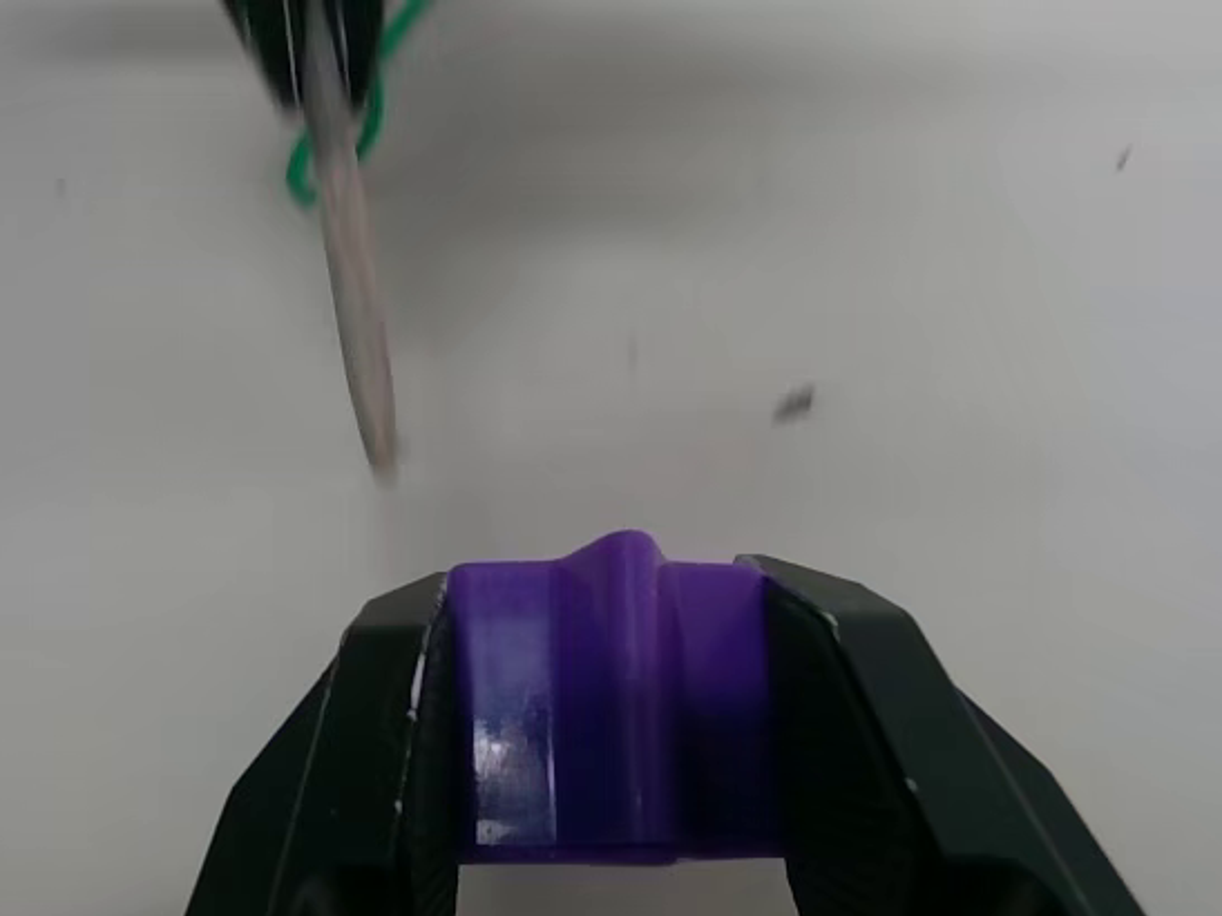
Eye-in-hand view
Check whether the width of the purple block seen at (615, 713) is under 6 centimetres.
Yep.

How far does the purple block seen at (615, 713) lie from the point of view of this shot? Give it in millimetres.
Looks like 78 millimetres.

